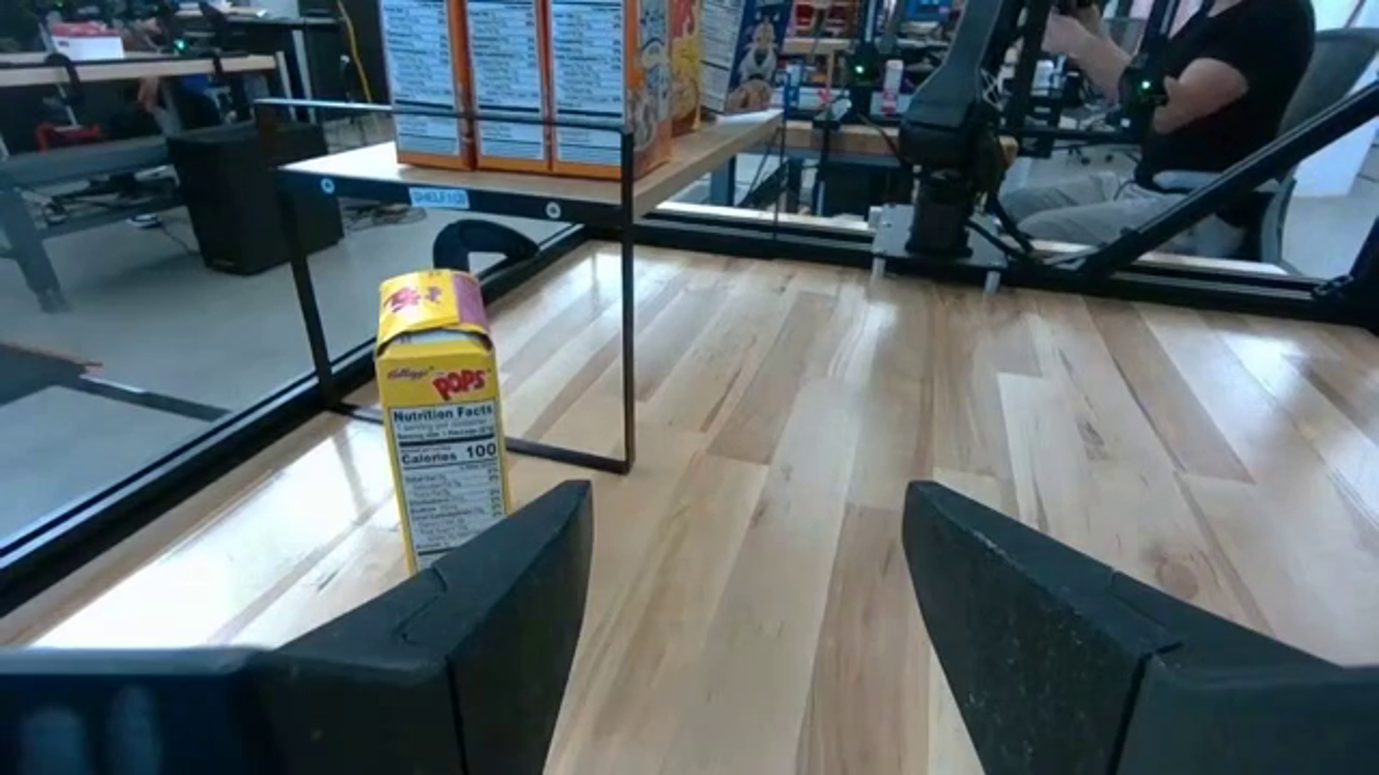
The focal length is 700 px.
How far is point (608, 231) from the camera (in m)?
0.778
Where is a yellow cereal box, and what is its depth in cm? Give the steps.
Location: (438, 367)
Opposite edges: (387, 426), (499, 407)
Span in the image = sqrt((499 - 387)^2 + (426 - 407)^2) = 114 px
True span ≈ 3.9 cm
Distance = focal length * true span / span in the image = 700 * 3.9 / 114 = 23.9 cm
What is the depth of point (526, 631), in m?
0.076
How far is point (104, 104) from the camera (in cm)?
296.4
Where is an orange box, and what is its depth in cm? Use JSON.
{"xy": [610, 33], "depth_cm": 31.9}
